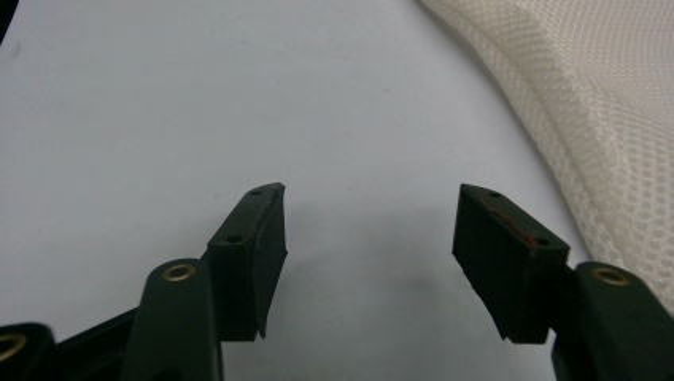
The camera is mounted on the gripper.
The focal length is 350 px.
Would pixel (188,48) be farther from the viewpoint than pixel (312,357)?
Yes.
Depth of pixel (379,91) from the viewer? (in meters)
Somewhere near 0.169 m.
If you stretched a string from pixel (463,73) straight to pixel (231,351), how long would it be? (in meters)
About 0.165 m, straight-line.
does pixel (231,351) sit further than 0.15 m away from the lens
No.
Estimate the camera's range to pixel (463,73). (in meters)
Approximately 0.180 m.
What's the range from the camera to pixel (320,50)? (in meters)
It's about 0.185 m away.
